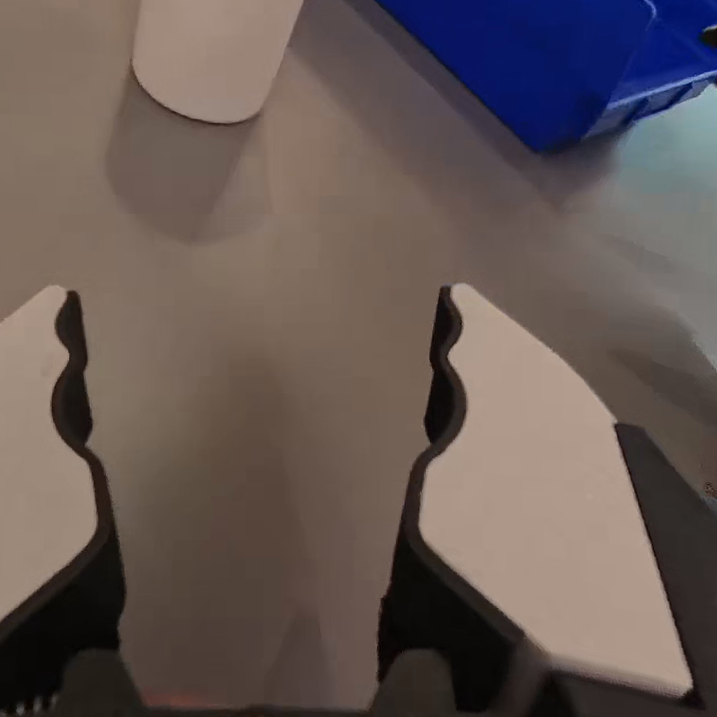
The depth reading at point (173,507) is 192 millimetres.
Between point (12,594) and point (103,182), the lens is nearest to point (12,594).
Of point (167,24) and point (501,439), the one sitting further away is point (167,24).
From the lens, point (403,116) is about 380 millimetres away.
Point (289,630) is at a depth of 190 millimetres.
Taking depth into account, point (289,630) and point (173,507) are 51 millimetres apart.
